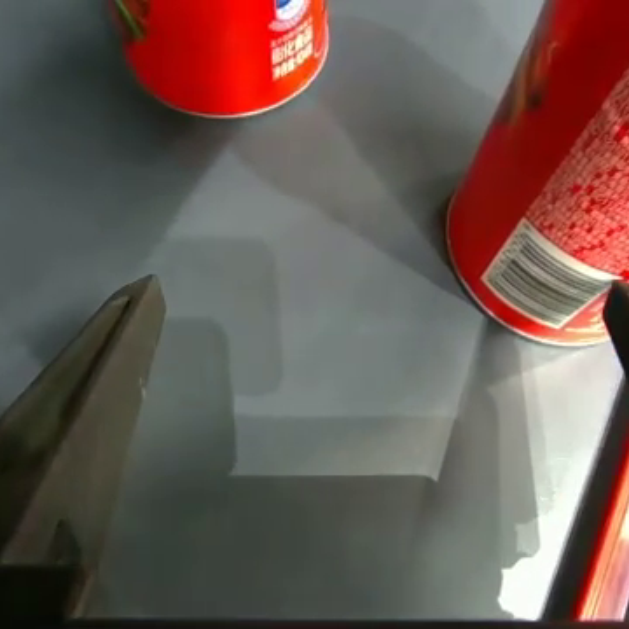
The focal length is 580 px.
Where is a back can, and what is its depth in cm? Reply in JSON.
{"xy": [224, 51], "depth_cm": 15.9}
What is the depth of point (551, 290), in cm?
14.2
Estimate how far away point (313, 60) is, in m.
0.183
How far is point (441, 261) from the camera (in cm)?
17.1
